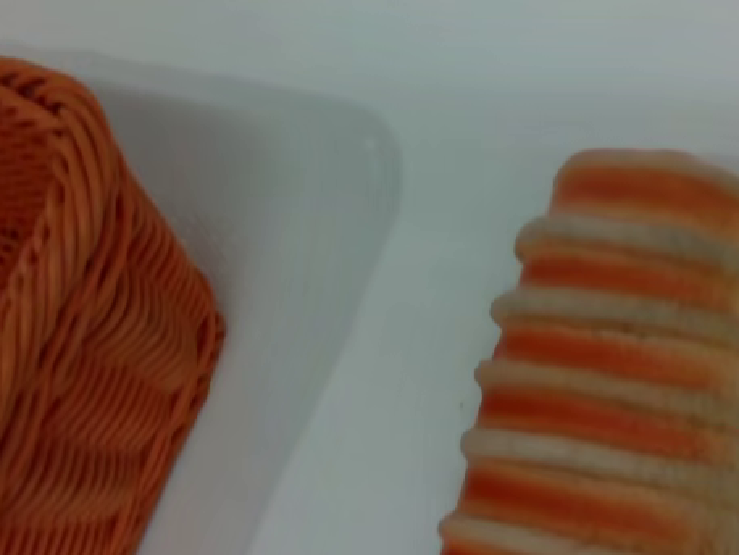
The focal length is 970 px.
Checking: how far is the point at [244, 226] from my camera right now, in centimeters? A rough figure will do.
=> 32
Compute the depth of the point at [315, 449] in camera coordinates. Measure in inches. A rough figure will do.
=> 11
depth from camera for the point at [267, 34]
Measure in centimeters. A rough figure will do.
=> 35
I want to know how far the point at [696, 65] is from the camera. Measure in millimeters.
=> 252
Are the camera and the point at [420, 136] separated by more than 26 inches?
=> no
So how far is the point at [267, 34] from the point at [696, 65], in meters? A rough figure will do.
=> 0.16
